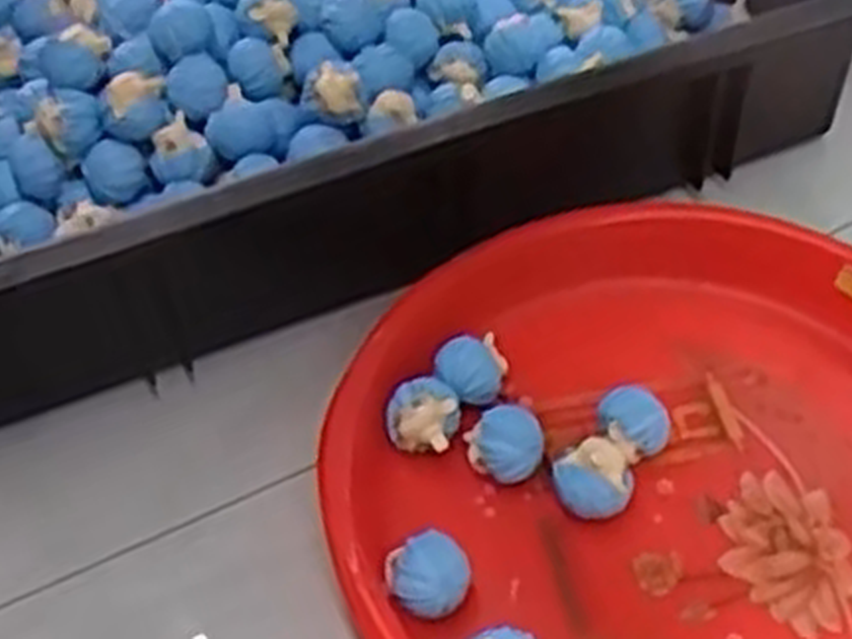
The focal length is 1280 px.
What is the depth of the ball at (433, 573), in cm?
44.6
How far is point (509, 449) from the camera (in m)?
0.473
